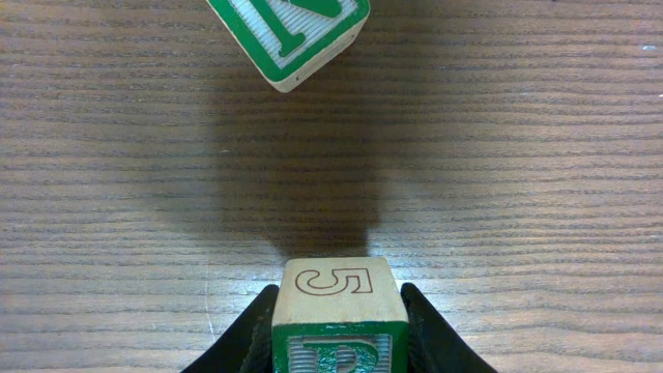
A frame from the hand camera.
Please tell me whether the block at pixel (336, 293) or the surface at (131, 179) is farther from the camera. Use a full sentence.

Of the block at pixel (336, 293) and the surface at (131, 179), the camera is farther from the surface at (131, 179).

How long would a straight line from the block at pixel (336, 293) to the surface at (116, 268) be? Use a full sentence.

From the block at pixel (336, 293) to the surface at (116, 268) it is 0.081 m.

Checking: how far is the surface at (253, 253) from my camera right now? Use a full sentence.

The distance from the camera to the surface at (253, 253) comes out to 0.117 m.

Give me the range from the camera to the surface at (116, 268). Use a full sentence.

Relative to the camera, the surface at (116, 268) sits at a depth of 0.114 m.

The surface at (376, 61) — depth? Use a full sentence.

In camera coordinates, the surface at (376, 61) has a depth of 0.107 m.

How far are the surface at (79, 255) and the surface at (376, 61) from each other? Use a full sentence.

The vector from the surface at (79, 255) to the surface at (376, 61) has a length of 0.118 m.

